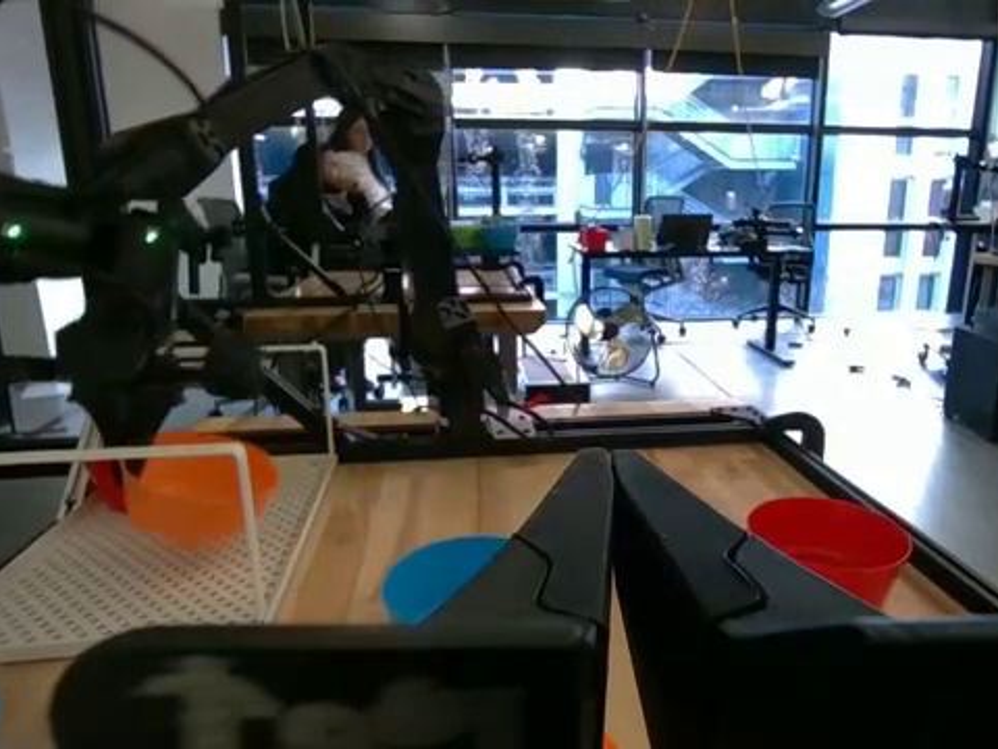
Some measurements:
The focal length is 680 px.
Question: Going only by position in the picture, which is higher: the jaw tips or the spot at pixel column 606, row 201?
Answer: the spot at pixel column 606, row 201

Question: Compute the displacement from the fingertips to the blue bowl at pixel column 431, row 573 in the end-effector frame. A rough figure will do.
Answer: 0.10 meters left, 0.25 meters down, 0.30 meters forward

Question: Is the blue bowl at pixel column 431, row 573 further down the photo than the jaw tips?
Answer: yes

